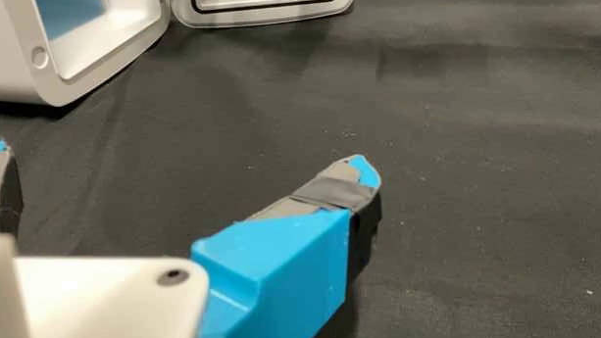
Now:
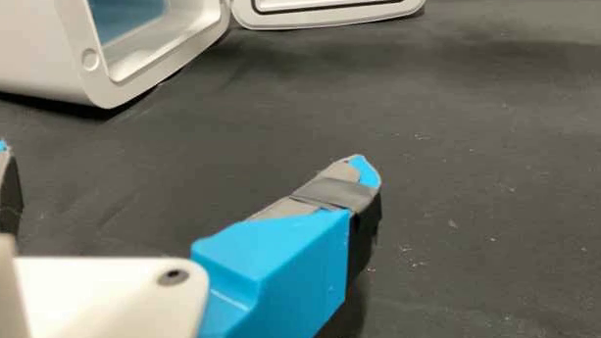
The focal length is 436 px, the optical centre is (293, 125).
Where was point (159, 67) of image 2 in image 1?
[105, 65]
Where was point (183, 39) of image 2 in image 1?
[127, 37]
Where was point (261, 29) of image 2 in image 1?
[201, 28]
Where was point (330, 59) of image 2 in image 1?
[270, 55]
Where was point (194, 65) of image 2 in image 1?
[139, 63]
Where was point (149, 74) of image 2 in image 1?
[96, 72]
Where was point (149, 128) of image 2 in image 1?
[100, 124]
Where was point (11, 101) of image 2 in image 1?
out of view
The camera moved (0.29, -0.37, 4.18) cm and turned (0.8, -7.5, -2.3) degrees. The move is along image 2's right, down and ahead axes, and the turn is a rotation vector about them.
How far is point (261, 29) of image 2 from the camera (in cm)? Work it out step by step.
In image 1: (201, 28)
Lens distortion: small
With the camera's turn undone = (201, 28) rotated by (-0.8, 7.5, 2.3) degrees = (263, 34)
Disparity in y = 34 − 29 = 5 px, too small to triangulate
Depth by eye ≈ 59.1 cm
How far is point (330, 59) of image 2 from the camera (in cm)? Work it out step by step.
In image 1: (270, 55)
Lens distortion: small
With the camera's turn undone = (270, 55) rotated by (-0.8, 7.5, 2.3) degrees = (330, 61)
Disparity in y = 61 − 59 = 2 px, too small to triangulate
Depth by eye ≈ 48.2 cm
